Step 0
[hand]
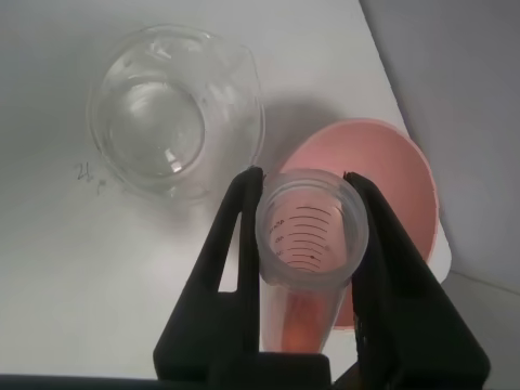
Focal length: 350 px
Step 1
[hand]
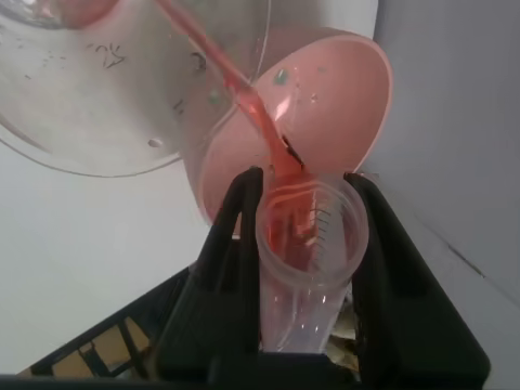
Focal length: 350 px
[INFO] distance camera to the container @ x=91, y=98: 20 centimetres
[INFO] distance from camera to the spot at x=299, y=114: 29 centimetres
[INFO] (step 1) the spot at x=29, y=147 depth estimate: 20 centimetres
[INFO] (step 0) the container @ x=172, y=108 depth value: 26 centimetres
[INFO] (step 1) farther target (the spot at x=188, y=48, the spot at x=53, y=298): The spot at x=53, y=298
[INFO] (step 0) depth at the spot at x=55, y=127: 23 centimetres
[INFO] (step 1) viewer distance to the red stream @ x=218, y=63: 23 centimetres
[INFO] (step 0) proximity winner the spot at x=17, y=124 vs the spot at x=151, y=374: The spot at x=17, y=124
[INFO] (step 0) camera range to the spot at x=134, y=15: 24 centimetres
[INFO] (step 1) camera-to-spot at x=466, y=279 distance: 37 centimetres
